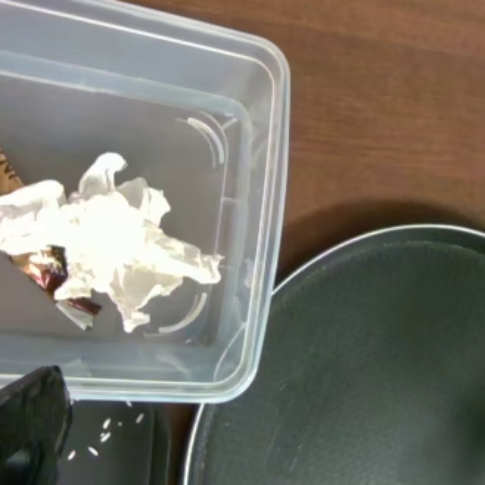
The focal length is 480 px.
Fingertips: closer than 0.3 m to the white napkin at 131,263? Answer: yes
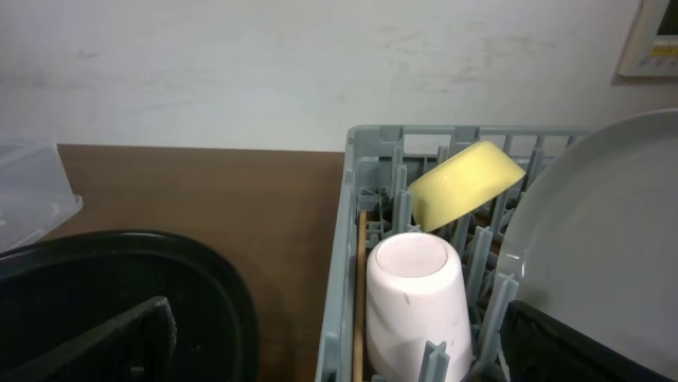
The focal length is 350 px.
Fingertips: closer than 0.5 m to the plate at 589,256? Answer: yes
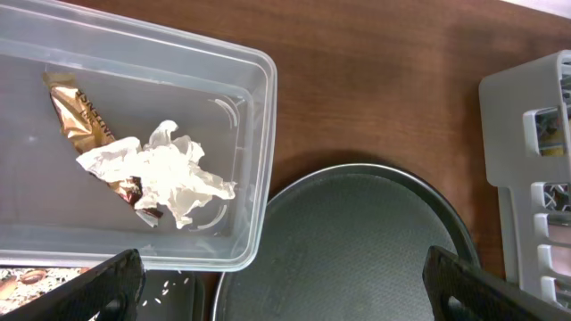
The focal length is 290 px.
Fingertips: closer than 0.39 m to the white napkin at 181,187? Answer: yes
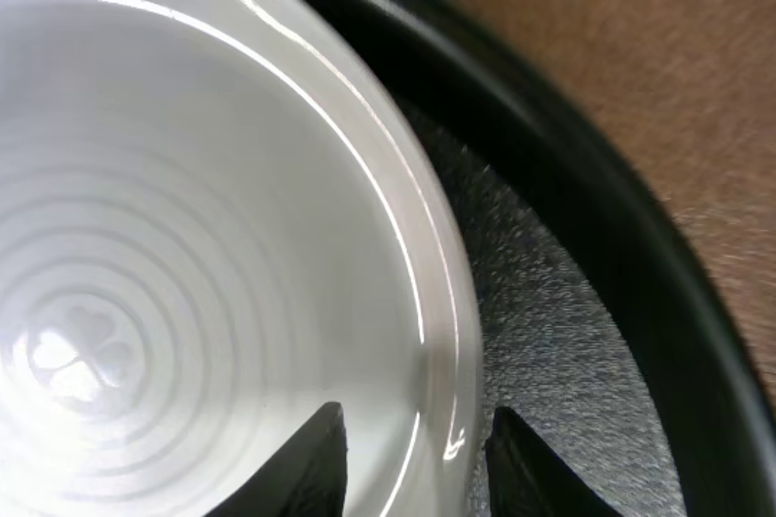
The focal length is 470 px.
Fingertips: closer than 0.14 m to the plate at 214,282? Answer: yes
